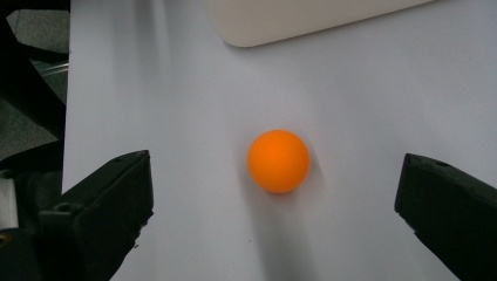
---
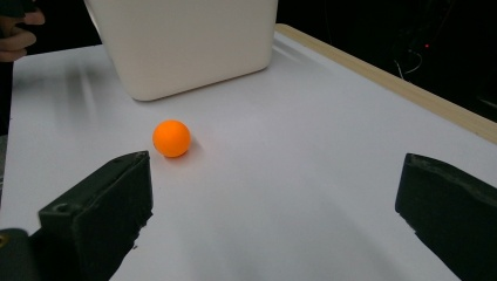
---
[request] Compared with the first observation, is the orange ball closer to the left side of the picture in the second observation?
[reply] yes
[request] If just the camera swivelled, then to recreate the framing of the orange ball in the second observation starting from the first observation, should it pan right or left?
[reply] right
